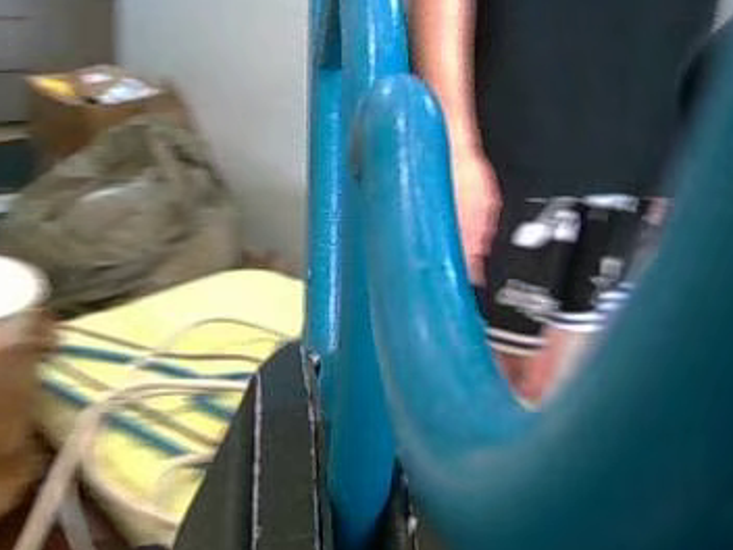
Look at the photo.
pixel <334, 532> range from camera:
7.9 cm
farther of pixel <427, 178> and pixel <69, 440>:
pixel <69, 440>
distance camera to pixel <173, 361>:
58.6 cm
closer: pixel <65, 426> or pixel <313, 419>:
pixel <313, 419>
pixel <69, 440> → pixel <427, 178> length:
47.2 cm
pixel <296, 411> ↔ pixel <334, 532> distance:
1.2 cm
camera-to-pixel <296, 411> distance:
8.3 cm
